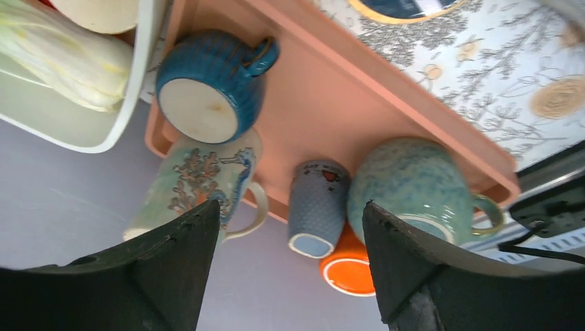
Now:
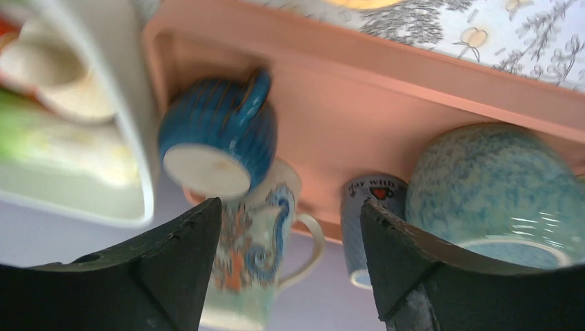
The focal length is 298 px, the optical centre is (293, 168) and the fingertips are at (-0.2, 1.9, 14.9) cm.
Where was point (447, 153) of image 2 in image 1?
[393, 151]
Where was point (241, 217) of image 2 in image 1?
[211, 163]
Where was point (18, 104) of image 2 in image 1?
out of view
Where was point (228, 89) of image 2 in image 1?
[238, 47]
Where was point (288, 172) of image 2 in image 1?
[256, 140]
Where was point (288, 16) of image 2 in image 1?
[308, 4]
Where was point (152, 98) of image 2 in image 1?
[158, 32]
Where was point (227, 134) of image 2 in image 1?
[233, 82]
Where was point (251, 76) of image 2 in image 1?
[262, 42]
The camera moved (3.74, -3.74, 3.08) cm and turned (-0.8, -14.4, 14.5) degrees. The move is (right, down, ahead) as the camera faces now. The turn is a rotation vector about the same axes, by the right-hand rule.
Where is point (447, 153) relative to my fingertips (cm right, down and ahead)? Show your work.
Match in image 1: (393, 151)
Lens distortion: small
Without the rotation = (393, 151) rotated by (0.8, 14.4, -14.5) degrees = (476, 107)
Parallax in y = 107 - 153 = -46 px
Pixels from centre = 107 - 168 = -61 px
Depth = (focal length * move down - pixels from centre * move ahead) / parallax = (298 * (-3.74) - (-61) * 3.08) / (-46) = (-1114.52 - (-187.88)) / (-46) = -926.64 / (-46) = 20.1 cm
Right of the camera = (x - centre x) * depth / focal length = (447 - 293) * 20.1 / 298 = 10.4 cm
Down from the camera = (y - centre y) * depth / focal length = (153 - 168) * 20.1 / 298 = -1.0 cm
Offset = (right, down, depth) - fingertips = (10.4, -1.0, 20.1) - (-0.2, 1.9, 14.9) = (10.6, -2.9, 5.2) cm
Would closing now pinch that exact spot? no
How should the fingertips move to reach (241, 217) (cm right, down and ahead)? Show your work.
Match in image 1: (211, 163)
Lens distortion: small
Without the rotation = (211, 163) rotated by (0.8, 14.4, -14.5) degrees = (288, 170)
Parallax in x = 288 - 241 = 47 px
Pixels from centre = 288 - 293 = -5 px
Depth = (focal length * move right - pixels from centre * move ahead) / parallax = (298 * 3.74 - (-5) * 3.08) / 47 = (1114.52 - (-15.4)) / 47 = 1129.92 / 47 = 24.0 cm
Right of the camera = (x - centre x) * depth / focal length = (241 - 293) * 24.0 / 298 = -4.2 cm
Down from the camera = (y - centre y) * depth / focal length = (217 - 168) * 24.0 / 298 = 3.9 cm
Offset = (right, down, depth) - fingertips = (-4.2, 3.9, 24.0) - (-0.2, 1.9, 14.9) = (-4.0, 2.0, 9.1) cm
Would closing now pinch that exact spot? no
